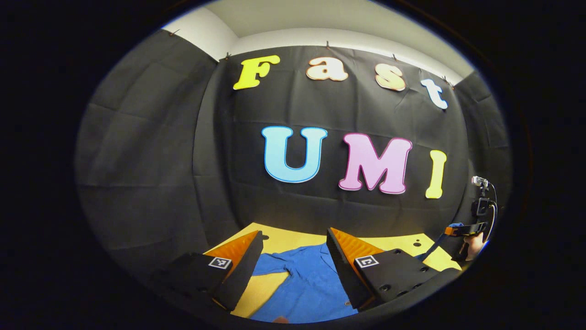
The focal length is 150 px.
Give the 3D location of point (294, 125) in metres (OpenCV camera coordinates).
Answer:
(0.003, -0.243, 0.704)

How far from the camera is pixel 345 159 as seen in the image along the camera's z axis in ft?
2.191

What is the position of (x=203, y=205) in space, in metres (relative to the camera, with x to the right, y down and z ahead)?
(-0.571, 0.267, 0.781)

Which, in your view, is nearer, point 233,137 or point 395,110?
point 395,110

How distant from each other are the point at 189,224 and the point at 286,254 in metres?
0.655

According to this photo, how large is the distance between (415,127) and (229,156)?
105.7 cm

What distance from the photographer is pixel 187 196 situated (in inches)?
27.87

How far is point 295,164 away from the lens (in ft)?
2.380

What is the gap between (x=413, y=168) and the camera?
0.560 metres

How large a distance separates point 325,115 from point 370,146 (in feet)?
0.909

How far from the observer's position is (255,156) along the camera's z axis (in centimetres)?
76.1

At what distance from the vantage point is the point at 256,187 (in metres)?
0.790

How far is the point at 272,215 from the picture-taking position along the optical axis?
79.6 centimetres

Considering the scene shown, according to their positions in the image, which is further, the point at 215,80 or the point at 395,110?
the point at 215,80

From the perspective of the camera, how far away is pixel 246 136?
0.758m

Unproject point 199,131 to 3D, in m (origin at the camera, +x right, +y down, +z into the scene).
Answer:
(-0.584, -0.263, 0.750)

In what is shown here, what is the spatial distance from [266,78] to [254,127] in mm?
351

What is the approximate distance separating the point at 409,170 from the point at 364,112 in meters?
0.403

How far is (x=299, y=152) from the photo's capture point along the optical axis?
28.16 inches

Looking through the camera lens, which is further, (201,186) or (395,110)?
(201,186)

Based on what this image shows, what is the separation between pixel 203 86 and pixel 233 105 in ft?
1.121
